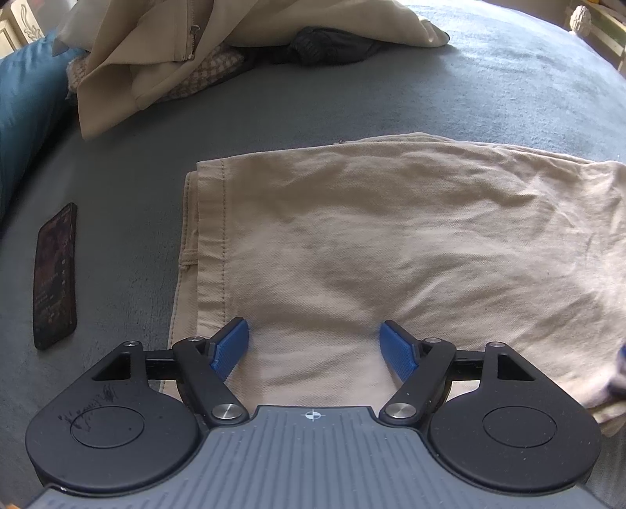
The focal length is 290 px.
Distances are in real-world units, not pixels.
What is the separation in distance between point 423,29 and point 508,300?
0.353 m

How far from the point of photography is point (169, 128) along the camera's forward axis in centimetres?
28.2

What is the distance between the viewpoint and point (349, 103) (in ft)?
0.841

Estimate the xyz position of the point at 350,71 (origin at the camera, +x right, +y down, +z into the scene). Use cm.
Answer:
(4.2, -21.5, 28.5)

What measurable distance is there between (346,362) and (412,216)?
0.299ft

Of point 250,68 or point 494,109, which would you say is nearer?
point 494,109

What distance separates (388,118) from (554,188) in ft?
0.521

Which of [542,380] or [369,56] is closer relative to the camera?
[542,380]

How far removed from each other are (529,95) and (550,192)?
20.0 cm

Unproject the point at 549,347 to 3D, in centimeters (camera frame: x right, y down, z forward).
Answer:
(13.5, 4.9, 12.4)

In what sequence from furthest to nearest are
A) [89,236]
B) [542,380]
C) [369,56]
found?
[369,56] → [89,236] → [542,380]

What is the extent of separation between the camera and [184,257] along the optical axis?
181mm

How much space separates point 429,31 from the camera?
28.7cm

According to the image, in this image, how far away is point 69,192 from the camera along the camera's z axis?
0.271 m

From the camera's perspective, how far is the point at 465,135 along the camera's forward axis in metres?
0.224

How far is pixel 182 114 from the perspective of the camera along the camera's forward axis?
291 millimetres

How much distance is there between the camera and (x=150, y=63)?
23.9 centimetres

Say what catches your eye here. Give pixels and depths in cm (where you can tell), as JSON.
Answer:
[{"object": "phone", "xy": [55, 274]}, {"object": "blanket", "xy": [470, 86], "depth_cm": 26.0}, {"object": "dark garment", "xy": [329, 43], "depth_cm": 27.1}, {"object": "teal pillow", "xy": [24, 118]}]
